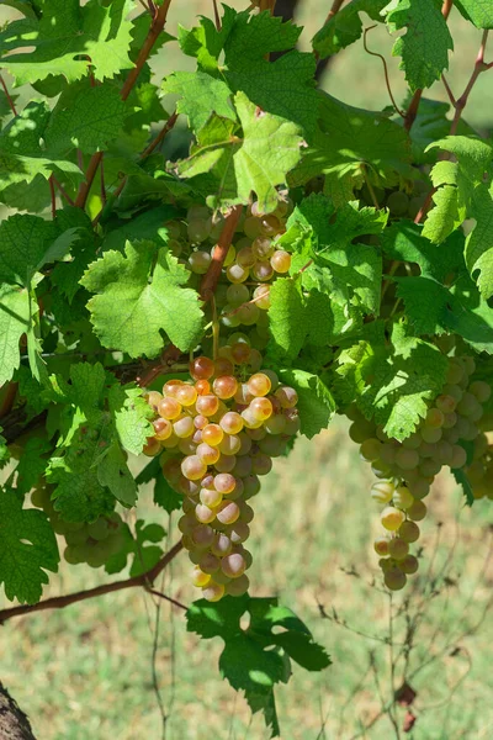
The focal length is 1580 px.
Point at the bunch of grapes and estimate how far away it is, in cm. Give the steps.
Position in the image: (221, 458)
Opposite edges: (211, 598), (228, 347)
Span in pixels = √((228 - 211)² + (598 - 347)²) = 252 px
True span ≈ 15.6 cm
Distance = focal length × true span / span in pixels = 1580 × 15.6 / 252 = 97.8 cm
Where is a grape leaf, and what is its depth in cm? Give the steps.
Position in the image: (254, 65)
Opposite edges: (201, 21), (316, 105)
Span in pixels = √((316 - 201)² + (105 - 21)²) = 142 px
True span ≈ 8.3 cm
Distance = focal length × true span / span in pixels = 1580 × 8.3 / 142 = 92.4 cm
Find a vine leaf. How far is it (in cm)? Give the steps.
Position in the image: (256, 646)
Opposite edges: (201, 600), (289, 676)
Span in pixels = √((289 - 201)² + (676 - 600)²) = 116 px
True span ≈ 8.6 cm
Distance = focal length × true span / span in pixels = 1580 × 8.6 / 116 = 117.1 cm
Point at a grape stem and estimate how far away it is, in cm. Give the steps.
Position in the image: (220, 254)
Opposite edges: (203, 300), (237, 206)
Span in pixels = √((237 - 203)² + (300 - 206)²) = 100 px
True span ≈ 6.1 cm
Distance = focal length × true span / span in pixels = 1580 × 6.1 / 100 = 96.4 cm
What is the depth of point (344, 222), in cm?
94.1
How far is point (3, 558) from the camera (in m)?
1.03
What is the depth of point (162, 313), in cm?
93.7
